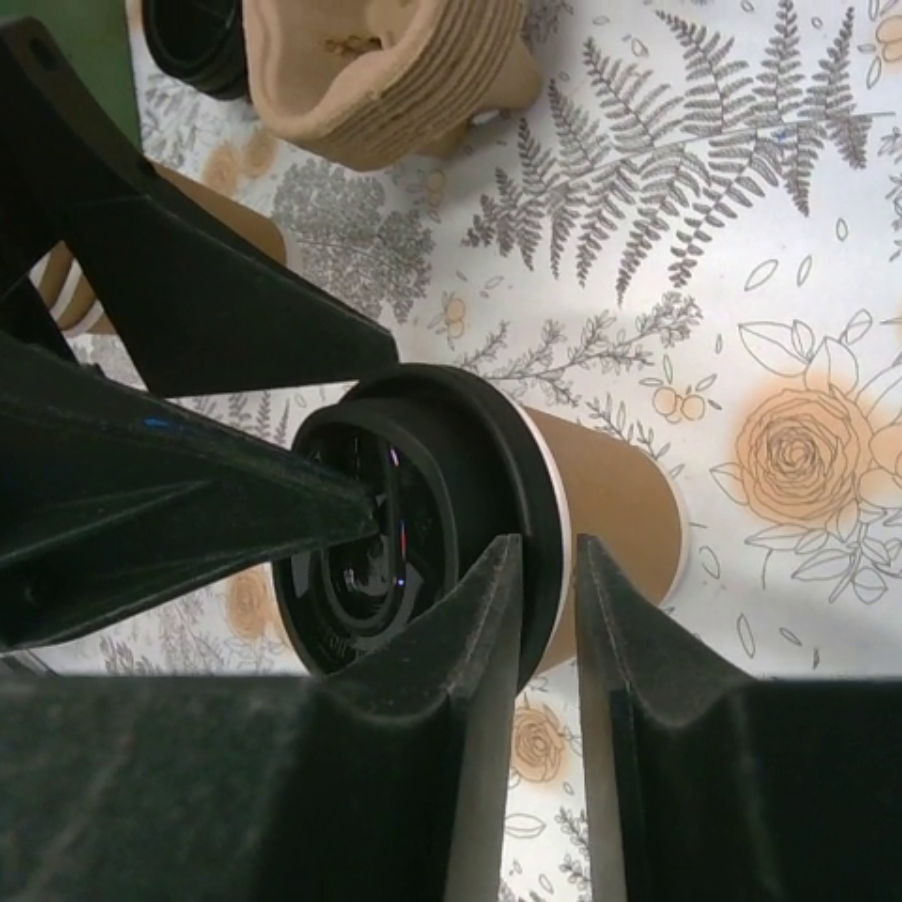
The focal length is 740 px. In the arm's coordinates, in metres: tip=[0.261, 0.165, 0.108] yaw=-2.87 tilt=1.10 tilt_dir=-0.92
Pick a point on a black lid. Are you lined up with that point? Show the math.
Black lid: at (192, 36)
Where the gripper would land, going straight down: (551, 554)
Gap right in the image ~ -0.268 m
Gap up in the image ~ 0.259 m
Image right, in the arm's axes = (cos(yaw), sin(yaw)) = (cos(-2.87), sin(-2.87)) = (-0.963, -0.268)
Image up, in the arm's axes = (-sin(yaw), cos(yaw)) = (0.268, -0.963)
Move = gap right * image right + gap up * image up = -0.268 * (-0.963, -0.268) + 0.259 * (0.268, -0.963) = (0.327, -0.178) m
Target = tip + move = (0.261, 0.165) + (0.327, -0.178) = (0.588, -0.013) m
Length of the move = sqrt(0.327**2 + (-0.178)**2) = 0.372 m
Lined up (within 0.02 m)? 0.372 >= 0.02, so no
